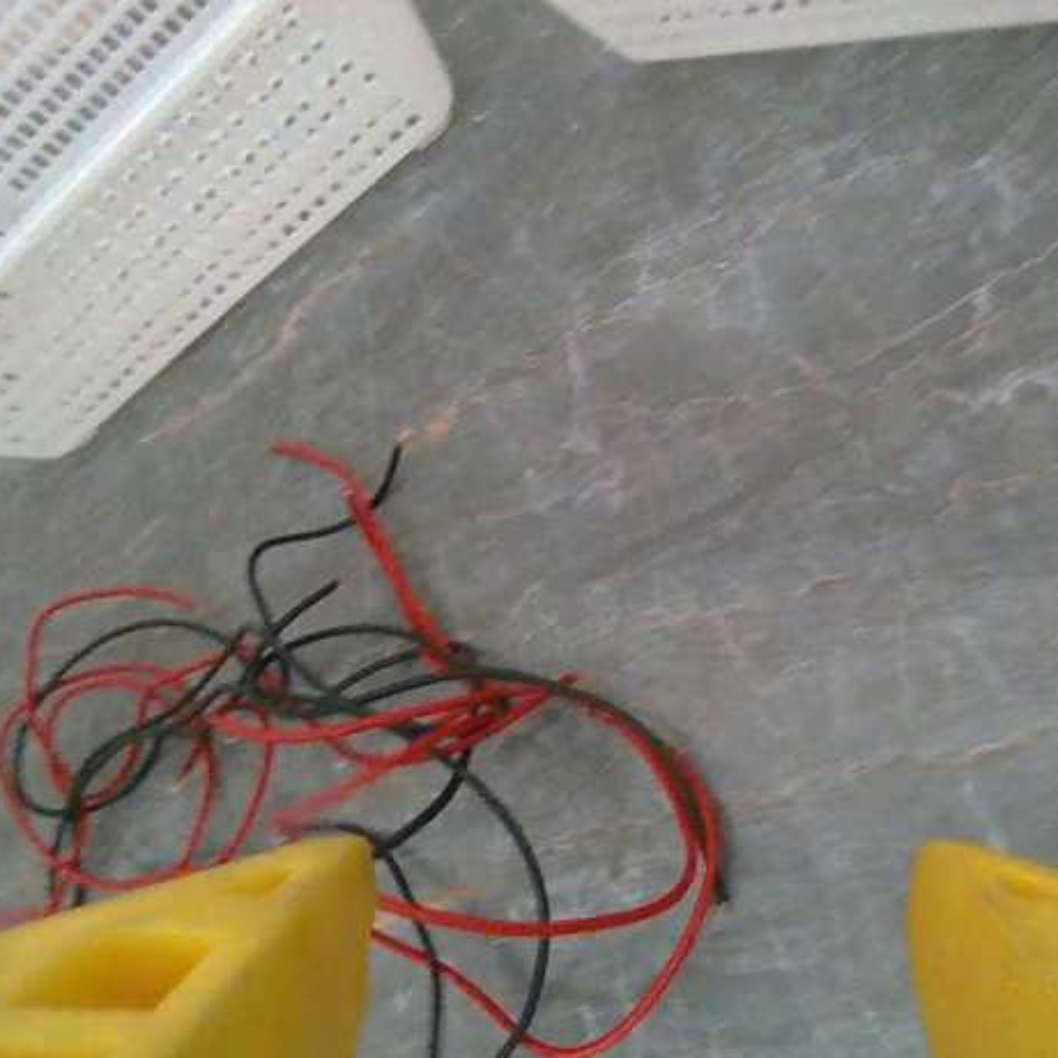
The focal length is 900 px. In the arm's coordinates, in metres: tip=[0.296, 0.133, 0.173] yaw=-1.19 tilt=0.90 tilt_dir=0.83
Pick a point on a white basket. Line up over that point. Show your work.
White basket: pixel (113, 162)
Spot straight below the gripper: (939, 863)
Offset right in the image: about -0.227 m
Offset up in the image: about 0.222 m
Image right, in the arm's axes = (cos(yaw), sin(yaw)) = (cos(-1.19), sin(-1.19)) = (0.372, -0.928)
Image up, in the arm's axes = (-sin(yaw), cos(yaw)) = (0.928, 0.372)
Move = offset right * image right + offset up * image up = -0.227 * (0.372, -0.928) + 0.222 * (0.928, 0.372) = (0.122, 0.293) m
Goal = tip + move = (0.296, 0.133) + (0.122, 0.293) = (0.418, 0.426) m
Length of the move = sqrt(0.122^2 + 0.293^2) = 0.317 m
Lined up before the move (within 0.02 m)? 0.317 >= 0.02, so no
